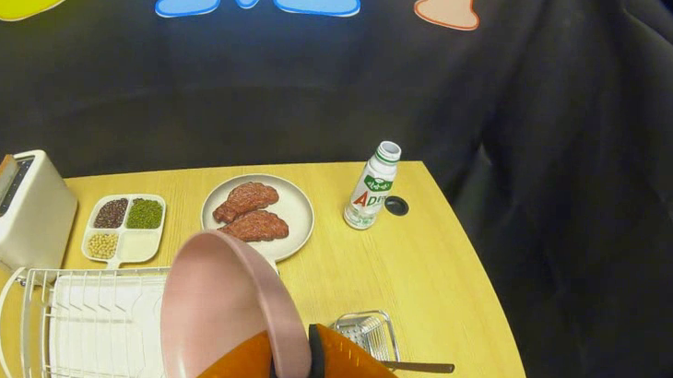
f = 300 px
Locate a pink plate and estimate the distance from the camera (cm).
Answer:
(217, 308), 19.6cm
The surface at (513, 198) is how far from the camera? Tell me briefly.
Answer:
About 78.1cm from the camera.
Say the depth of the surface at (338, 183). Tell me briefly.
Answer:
65.3cm or so.
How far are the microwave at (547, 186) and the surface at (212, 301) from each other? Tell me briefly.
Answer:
This image doesn't seem to have a microwave in it.
